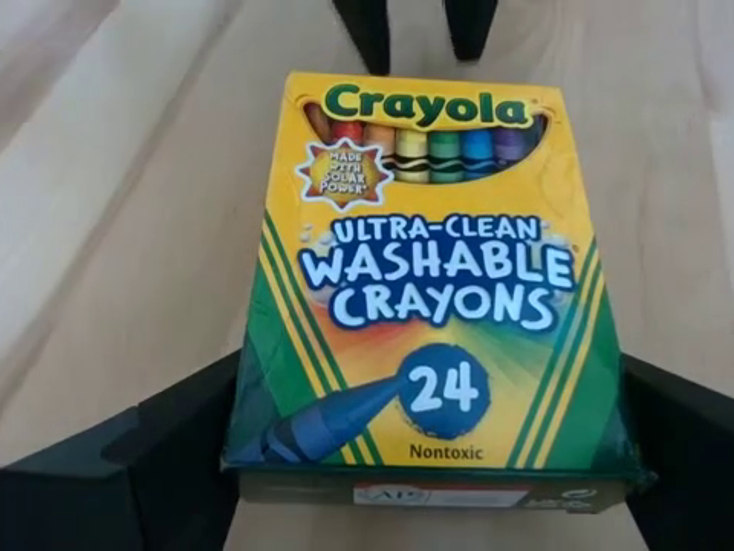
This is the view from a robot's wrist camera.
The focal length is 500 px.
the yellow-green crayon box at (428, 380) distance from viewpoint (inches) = 3.3
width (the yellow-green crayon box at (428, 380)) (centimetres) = 6.7
